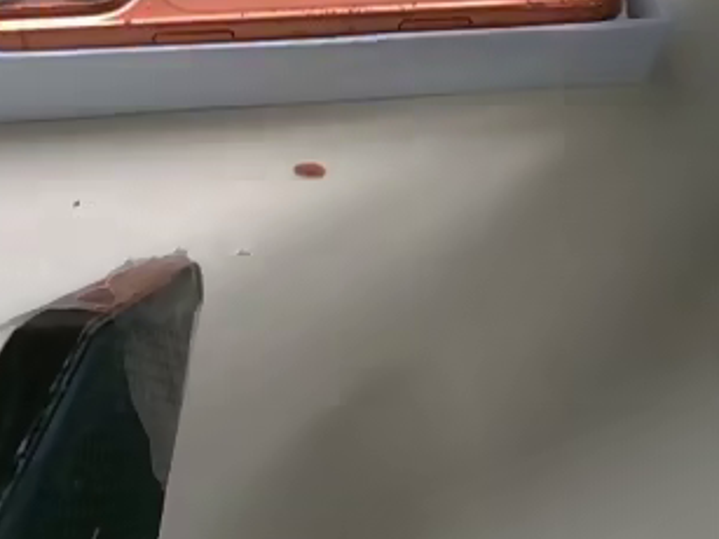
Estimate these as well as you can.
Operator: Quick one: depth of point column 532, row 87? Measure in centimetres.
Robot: Approximately 22.8 cm
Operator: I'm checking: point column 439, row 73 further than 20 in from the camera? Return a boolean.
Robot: False
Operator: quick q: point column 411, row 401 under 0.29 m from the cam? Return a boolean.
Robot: True
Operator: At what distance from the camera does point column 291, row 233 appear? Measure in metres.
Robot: Approximately 0.201 m
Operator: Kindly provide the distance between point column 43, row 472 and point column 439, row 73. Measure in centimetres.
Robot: Approximately 17.1 cm
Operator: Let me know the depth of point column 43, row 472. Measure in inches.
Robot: Approximately 2.6 in
